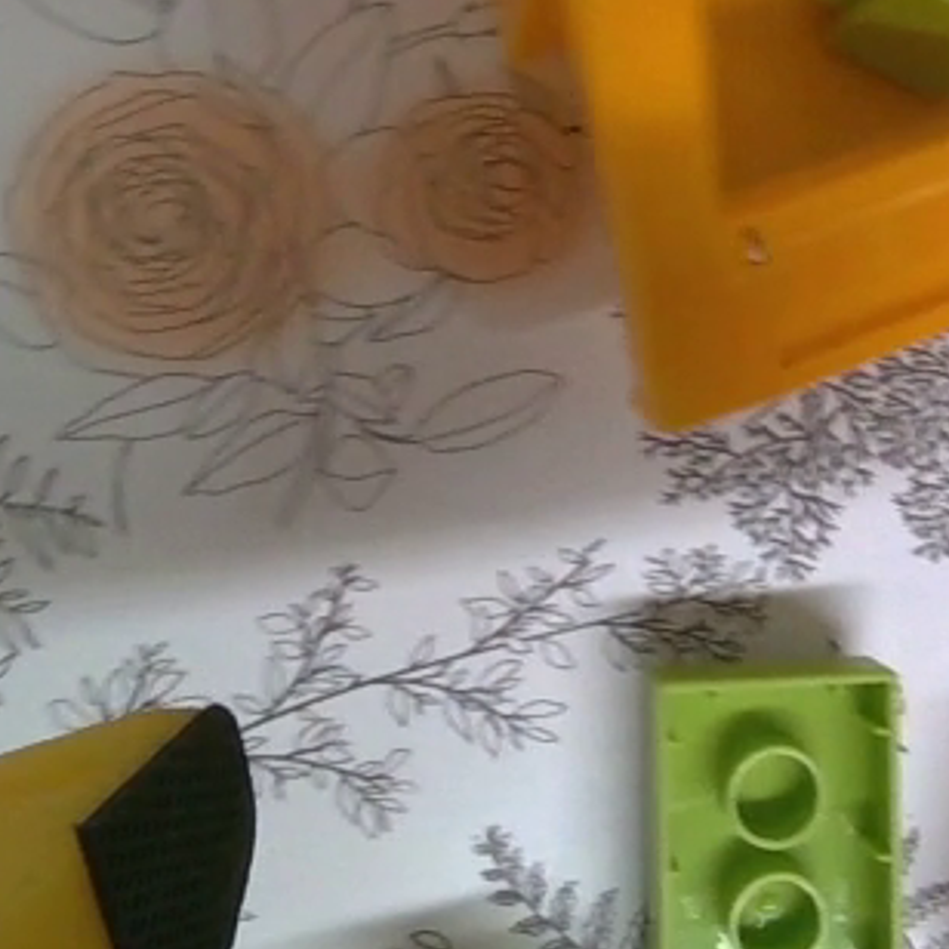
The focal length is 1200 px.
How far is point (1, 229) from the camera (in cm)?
15.5
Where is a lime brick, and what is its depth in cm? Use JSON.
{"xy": [774, 861], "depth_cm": 15.6}
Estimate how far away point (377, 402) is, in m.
0.161
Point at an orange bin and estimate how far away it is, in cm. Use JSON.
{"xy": [679, 41], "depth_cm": 9.8}
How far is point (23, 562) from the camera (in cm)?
15.3
